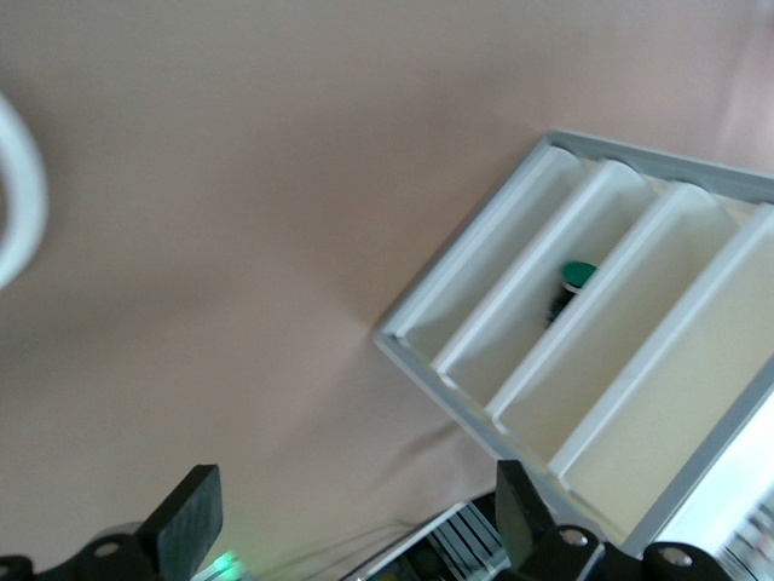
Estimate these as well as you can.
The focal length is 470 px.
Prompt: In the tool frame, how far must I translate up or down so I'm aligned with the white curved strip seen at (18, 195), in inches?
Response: 4.3 inches up

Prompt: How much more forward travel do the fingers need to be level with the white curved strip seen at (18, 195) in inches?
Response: 4.3 inches

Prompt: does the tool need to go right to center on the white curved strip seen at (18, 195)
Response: no

